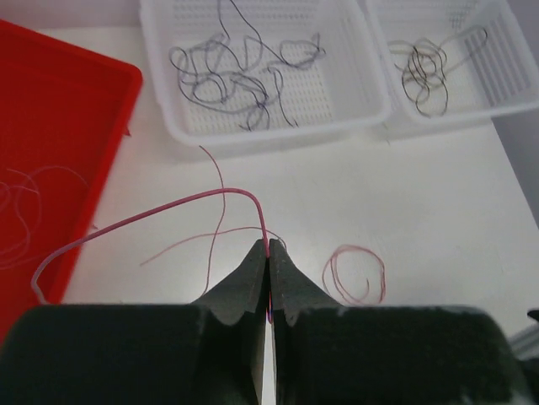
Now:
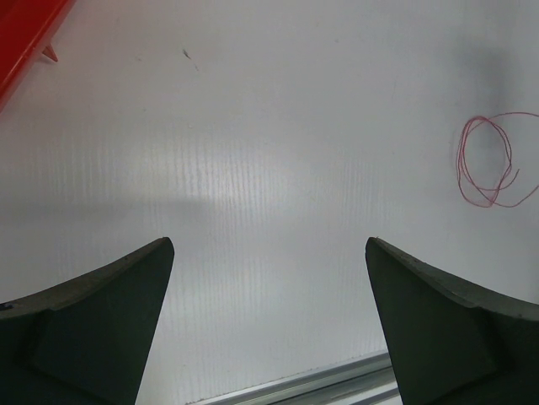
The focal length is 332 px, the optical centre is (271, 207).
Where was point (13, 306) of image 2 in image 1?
on the gripper
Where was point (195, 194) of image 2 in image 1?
hidden
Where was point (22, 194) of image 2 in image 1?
out of view
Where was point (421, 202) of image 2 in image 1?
hidden
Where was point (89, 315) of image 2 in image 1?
on the gripper
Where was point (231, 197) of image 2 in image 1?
hidden
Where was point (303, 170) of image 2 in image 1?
hidden
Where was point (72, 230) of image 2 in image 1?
out of view
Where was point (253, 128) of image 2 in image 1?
hidden
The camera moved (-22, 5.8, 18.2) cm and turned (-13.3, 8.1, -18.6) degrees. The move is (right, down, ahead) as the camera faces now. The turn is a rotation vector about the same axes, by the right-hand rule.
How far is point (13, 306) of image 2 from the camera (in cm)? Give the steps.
Same point in image 1: it moves with the camera, so can't triangulate
Depth ≈ 7.6 cm
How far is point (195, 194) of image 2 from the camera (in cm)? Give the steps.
Same point in image 1: hidden, so can't triangulate
Depth ≈ 25.0 cm
